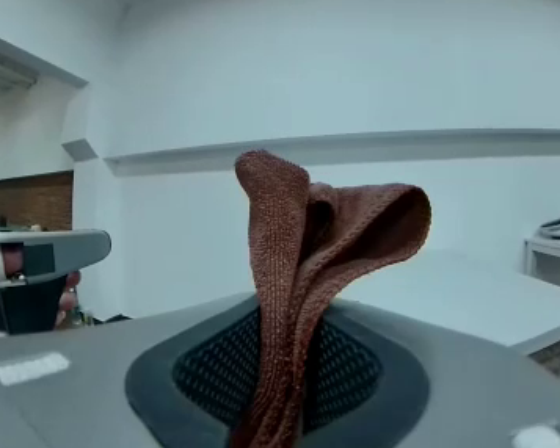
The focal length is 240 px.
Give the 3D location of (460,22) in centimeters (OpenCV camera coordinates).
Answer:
(116.7, -123.8, 92.7)

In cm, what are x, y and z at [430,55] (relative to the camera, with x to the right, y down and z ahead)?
(89.7, -96.3, 101.5)

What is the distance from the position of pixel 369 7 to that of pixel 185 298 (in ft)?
7.720

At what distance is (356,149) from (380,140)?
0.155 meters

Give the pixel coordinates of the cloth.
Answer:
(298, 252)

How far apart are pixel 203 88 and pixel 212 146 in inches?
16.02

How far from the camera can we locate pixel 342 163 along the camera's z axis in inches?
52.41

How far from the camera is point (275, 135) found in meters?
1.273

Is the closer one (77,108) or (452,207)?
(452,207)

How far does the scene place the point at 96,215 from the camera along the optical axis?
1.598 m

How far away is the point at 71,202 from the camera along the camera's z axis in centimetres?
175.6

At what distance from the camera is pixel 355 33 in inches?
43.44

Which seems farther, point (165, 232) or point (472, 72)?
point (165, 232)

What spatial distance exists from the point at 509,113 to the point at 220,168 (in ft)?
6.085

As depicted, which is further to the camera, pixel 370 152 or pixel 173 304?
pixel 173 304

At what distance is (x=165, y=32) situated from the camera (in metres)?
1.398

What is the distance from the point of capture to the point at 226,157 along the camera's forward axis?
149.4cm

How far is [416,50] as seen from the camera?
103.2 centimetres
